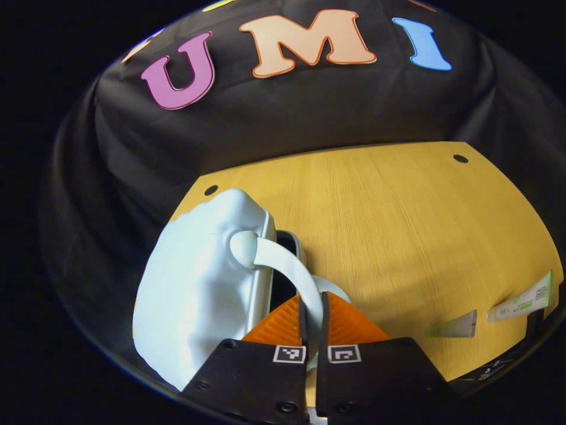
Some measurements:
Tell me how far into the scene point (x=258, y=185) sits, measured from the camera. 55.8 centimetres
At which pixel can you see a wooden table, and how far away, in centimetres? (x=412, y=224), 30.5 centimetres
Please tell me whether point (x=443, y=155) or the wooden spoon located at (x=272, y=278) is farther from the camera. This photo doesn't show any wooden spoon.
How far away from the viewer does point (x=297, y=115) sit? 49.4 centimetres
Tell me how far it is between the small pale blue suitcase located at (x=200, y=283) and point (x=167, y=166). 72.9 centimetres
